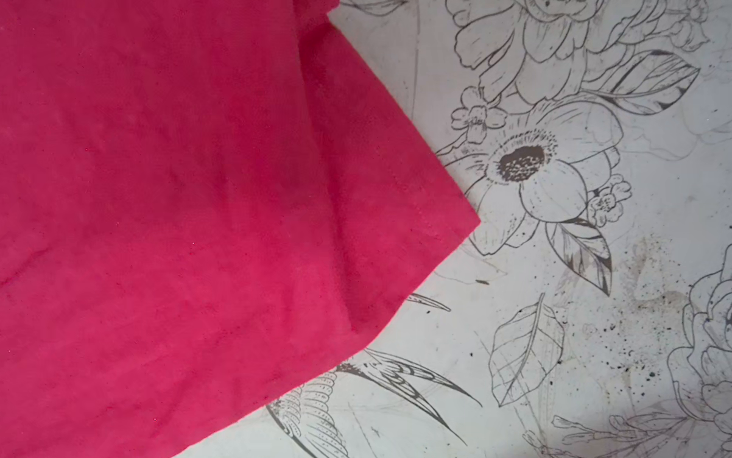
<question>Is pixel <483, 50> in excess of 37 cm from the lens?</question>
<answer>no</answer>
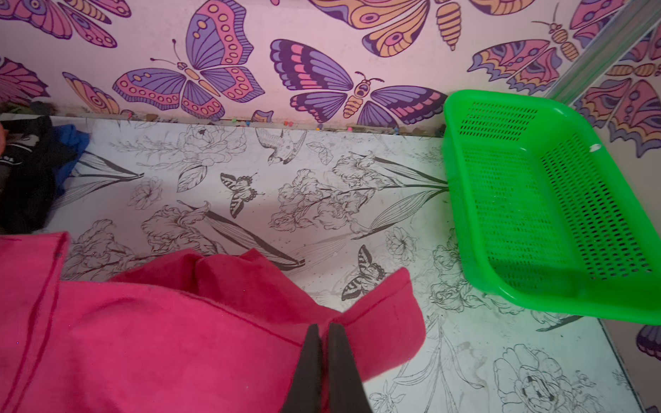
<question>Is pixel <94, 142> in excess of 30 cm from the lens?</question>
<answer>yes</answer>
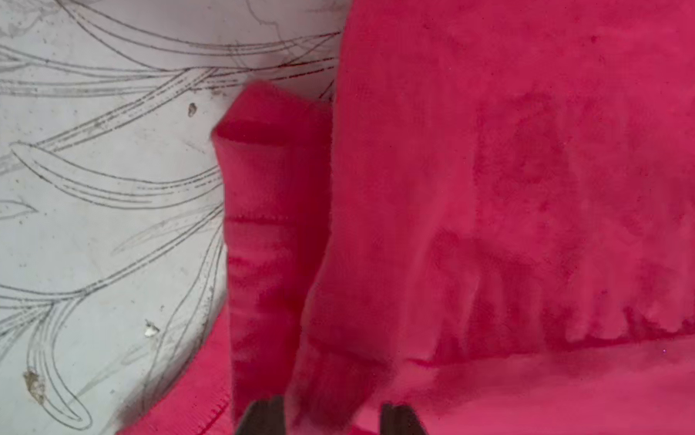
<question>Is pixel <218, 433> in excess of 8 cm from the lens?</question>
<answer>yes</answer>
